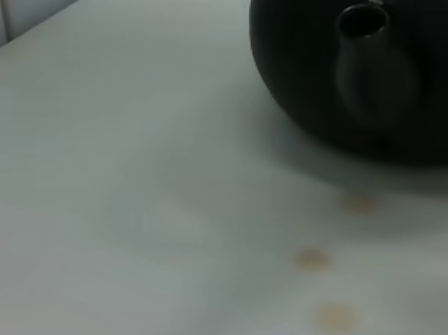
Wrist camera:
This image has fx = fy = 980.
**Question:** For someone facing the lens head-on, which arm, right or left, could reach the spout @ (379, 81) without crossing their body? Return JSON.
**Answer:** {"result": "left"}

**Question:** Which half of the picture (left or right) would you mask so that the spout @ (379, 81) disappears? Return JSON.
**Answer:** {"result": "right"}

